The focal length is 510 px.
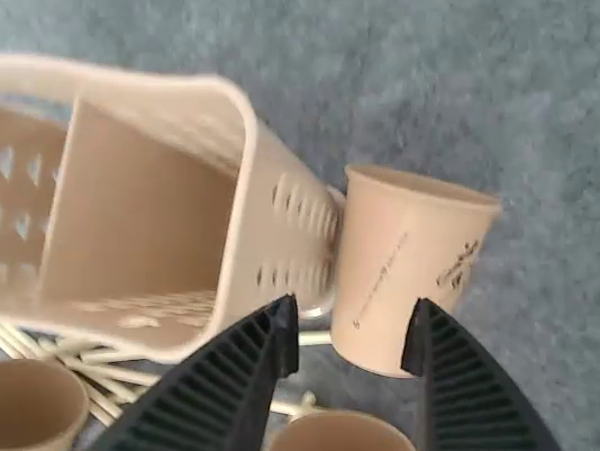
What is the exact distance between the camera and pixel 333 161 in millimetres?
293

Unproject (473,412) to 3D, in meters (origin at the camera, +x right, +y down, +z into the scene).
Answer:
(0.031, 0.033, 0.089)

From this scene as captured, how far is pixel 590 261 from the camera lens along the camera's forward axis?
24.9 cm

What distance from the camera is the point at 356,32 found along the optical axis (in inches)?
11.50

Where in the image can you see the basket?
[244,132]

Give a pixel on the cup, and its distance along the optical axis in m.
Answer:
[403, 268], 0.217 m

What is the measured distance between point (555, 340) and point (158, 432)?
230 millimetres

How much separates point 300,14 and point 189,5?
3.14 inches

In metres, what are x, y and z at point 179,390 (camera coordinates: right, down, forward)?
(-0.022, 0.031, 0.096)

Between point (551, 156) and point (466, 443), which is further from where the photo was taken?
point (551, 156)

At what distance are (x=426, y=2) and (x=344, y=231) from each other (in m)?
0.141

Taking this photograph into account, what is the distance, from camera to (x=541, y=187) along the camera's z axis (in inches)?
10.10

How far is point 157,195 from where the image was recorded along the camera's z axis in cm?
25.8

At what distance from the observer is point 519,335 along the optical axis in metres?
0.259

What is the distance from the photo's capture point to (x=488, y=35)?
0.268m

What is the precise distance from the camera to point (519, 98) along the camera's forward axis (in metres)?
0.260

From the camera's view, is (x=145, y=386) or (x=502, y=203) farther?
(x=145, y=386)

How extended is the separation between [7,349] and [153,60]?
227 millimetres
